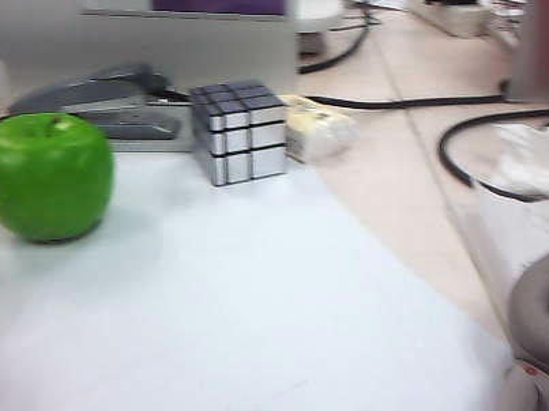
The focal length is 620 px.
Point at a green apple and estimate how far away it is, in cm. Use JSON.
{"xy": [44, 163], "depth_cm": 35.6}
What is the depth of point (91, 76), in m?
0.51
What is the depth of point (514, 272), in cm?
36.7
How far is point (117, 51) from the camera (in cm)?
57.3
